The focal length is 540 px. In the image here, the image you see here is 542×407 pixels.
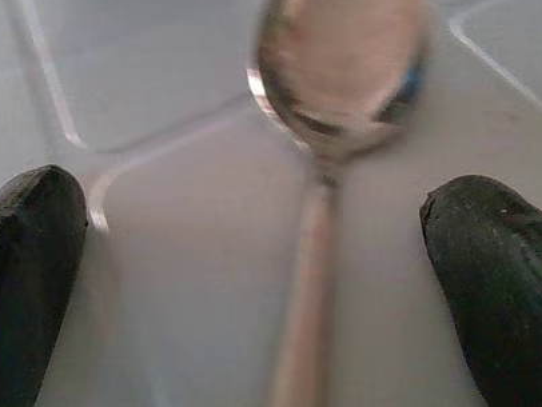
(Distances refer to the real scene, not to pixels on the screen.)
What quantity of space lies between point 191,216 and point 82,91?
0.045 metres

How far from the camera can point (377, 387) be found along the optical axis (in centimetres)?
9.0

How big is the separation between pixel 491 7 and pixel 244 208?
0.326 ft

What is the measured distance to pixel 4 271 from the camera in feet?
0.215

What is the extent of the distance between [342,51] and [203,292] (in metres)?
0.062

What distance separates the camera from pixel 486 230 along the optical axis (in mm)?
83

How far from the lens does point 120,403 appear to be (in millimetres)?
85

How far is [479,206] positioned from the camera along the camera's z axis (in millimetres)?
88

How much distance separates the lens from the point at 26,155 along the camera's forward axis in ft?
0.362

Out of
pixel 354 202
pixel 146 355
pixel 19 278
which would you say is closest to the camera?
pixel 19 278

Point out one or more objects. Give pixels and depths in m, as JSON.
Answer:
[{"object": "spoon", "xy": [335, 55], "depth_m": 0.121}]

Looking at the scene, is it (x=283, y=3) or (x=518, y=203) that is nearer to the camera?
(x=518, y=203)

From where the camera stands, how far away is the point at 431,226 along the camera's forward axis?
0.339 feet

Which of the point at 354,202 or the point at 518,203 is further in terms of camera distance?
the point at 354,202

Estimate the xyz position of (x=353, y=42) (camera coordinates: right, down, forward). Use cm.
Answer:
(1.8, -3.7, 12.2)

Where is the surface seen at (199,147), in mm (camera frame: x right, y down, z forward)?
(-15, -12, 115)

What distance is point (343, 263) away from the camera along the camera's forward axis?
0.103m
